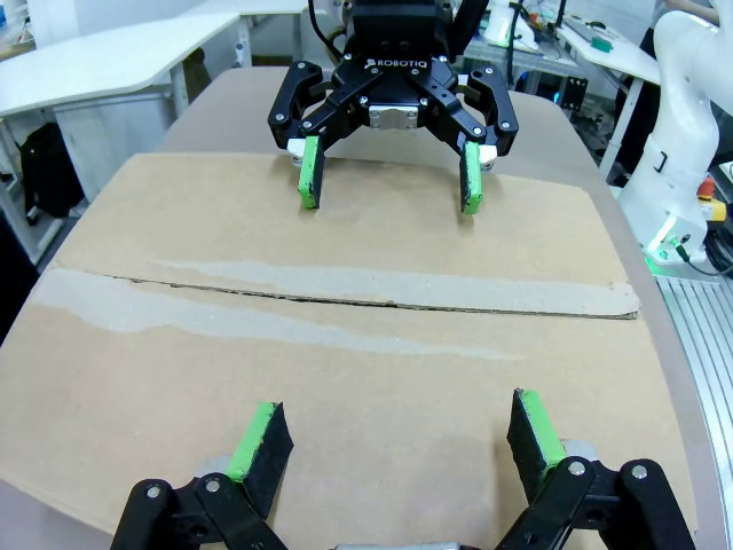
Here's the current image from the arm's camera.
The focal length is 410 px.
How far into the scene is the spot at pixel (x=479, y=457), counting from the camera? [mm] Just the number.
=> 151
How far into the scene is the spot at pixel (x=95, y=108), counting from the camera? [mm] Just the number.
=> 1266
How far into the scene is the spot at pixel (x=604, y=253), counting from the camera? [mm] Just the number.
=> 233
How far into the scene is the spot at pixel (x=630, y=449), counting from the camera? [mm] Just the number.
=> 152
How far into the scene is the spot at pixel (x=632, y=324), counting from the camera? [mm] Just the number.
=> 198
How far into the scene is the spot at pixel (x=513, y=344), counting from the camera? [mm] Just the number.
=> 189
